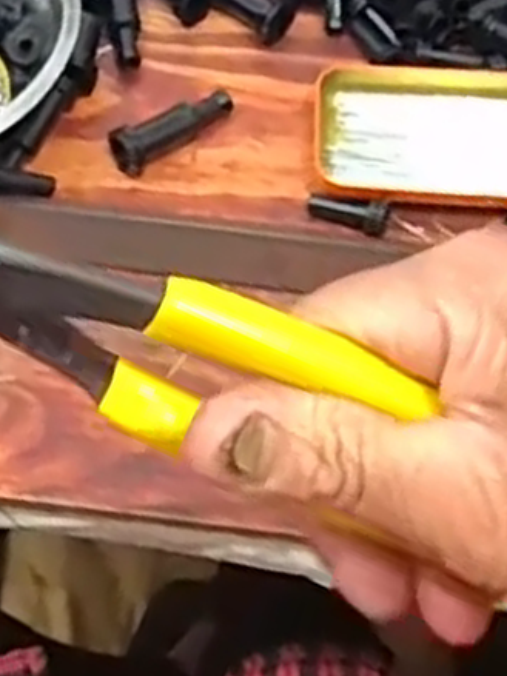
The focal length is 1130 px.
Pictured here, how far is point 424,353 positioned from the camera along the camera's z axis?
0.229 meters

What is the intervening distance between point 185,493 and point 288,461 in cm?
27.1

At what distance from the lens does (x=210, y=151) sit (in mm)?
577

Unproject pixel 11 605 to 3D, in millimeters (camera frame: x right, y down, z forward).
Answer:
(-258, 280, 1237)

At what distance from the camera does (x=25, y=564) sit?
4.068ft

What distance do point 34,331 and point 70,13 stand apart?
1.106ft

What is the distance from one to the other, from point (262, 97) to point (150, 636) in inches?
30.13

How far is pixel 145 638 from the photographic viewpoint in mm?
1220

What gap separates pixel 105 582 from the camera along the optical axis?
1232 millimetres

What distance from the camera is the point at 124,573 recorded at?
1.237 metres

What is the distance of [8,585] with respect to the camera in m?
1.241

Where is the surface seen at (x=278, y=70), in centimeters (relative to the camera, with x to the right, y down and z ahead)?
(1.4, -14.7, 61.3)

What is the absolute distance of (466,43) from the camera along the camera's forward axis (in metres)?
0.606

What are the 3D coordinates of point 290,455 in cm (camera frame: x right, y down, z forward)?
(0.7, 2.2, 22.7)

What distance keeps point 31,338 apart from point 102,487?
25.6 cm

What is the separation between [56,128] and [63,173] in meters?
0.029

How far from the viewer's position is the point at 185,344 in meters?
0.228

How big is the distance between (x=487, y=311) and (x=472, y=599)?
6.8cm
